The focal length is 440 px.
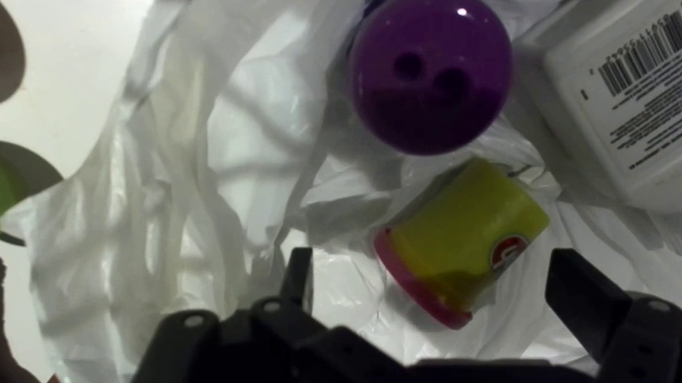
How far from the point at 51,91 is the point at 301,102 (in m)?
0.110

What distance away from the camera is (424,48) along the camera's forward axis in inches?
4.45

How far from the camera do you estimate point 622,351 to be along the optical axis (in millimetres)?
89

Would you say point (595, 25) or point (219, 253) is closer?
point (595, 25)

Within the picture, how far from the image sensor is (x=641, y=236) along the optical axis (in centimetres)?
19.4

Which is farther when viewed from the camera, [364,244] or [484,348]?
[484,348]

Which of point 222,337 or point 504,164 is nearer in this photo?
point 222,337

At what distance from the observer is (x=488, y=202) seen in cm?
15.8

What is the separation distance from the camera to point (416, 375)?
3.24 inches

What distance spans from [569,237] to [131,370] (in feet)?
0.612

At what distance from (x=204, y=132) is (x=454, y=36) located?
0.305 ft

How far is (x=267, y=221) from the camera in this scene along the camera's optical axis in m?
0.162

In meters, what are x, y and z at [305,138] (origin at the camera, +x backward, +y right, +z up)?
(-0.143, -0.012, 0.017)

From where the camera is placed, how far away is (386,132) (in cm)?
12.5

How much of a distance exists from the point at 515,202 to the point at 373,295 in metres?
0.087

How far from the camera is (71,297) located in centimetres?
12.7

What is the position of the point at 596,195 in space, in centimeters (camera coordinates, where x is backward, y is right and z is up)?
(-18.6, 10.9, -0.2)

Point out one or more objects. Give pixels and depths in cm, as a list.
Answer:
- white bottle (652, 105): 14.1 cm
- yellow-green tub (464, 236): 15.8 cm
